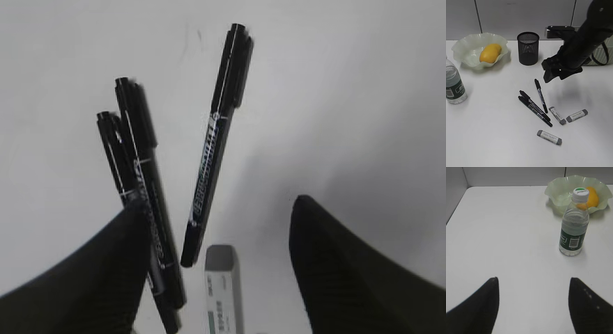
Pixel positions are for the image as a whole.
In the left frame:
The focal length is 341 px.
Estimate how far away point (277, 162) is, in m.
0.185
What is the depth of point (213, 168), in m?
0.187
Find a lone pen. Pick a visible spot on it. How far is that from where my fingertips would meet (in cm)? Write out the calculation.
Where the fingertips would meet: at (221, 225), depth ~ 12.1 cm
Lone pen: at (213, 144), depth ~ 18.4 cm
Ahead = object depth - fingertip depth = 18.4 - 12.1 = 6.3 cm
Right of the fingertips ~ -0.5 cm
Down from the fingertips ~ -3.1 cm
Straight-line distance = sqrt(ahead**2 + right**2 + down**2) = sqrt(6.3**2 + (-0.5)**2 + (-3.1)**2) = 7.0 cm
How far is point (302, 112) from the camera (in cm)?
18.0
